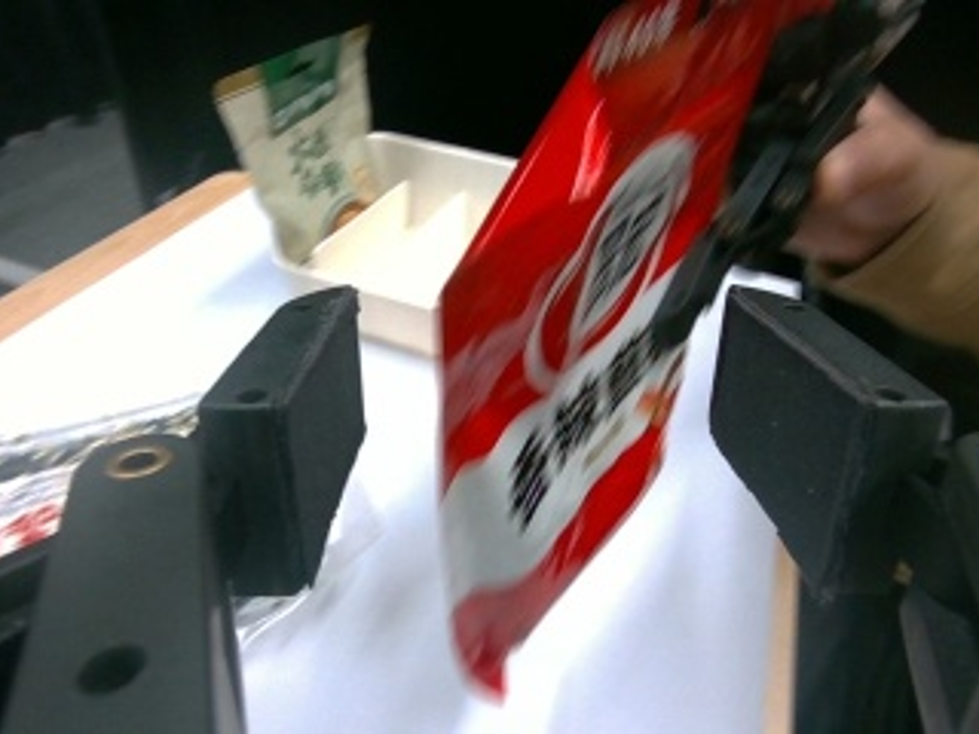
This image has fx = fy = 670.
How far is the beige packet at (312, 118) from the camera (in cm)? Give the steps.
Real span ~ 11.9 cm
Endpoints: (286, 52), (351, 214)
Span in the image = sqrt((351 - 286)**2 + (214 - 52)**2) = 175 px
Distance = focal length * real span / span in the image = 670 * 11.9 / 175 = 45.6 cm
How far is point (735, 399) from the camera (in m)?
0.103
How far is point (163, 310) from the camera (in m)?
0.483
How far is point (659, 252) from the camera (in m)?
0.204
